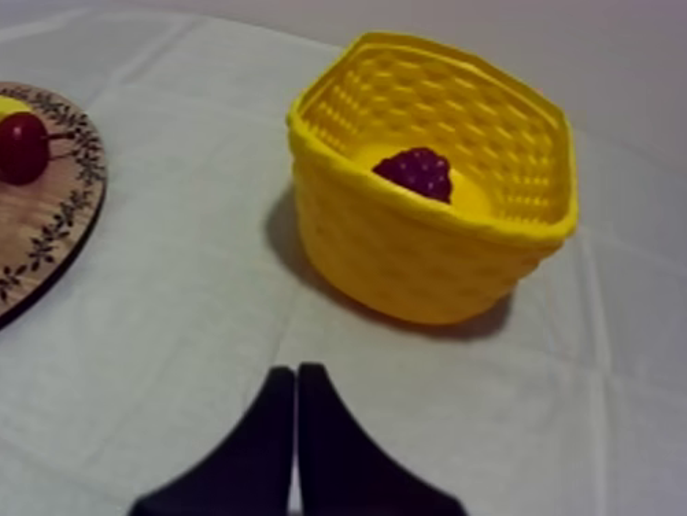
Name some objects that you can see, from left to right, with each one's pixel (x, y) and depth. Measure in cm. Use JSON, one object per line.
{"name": "yellow basket", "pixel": [402, 254], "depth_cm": 28.5}
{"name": "purple toy grapes", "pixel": [421, 170], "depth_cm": 37.0}

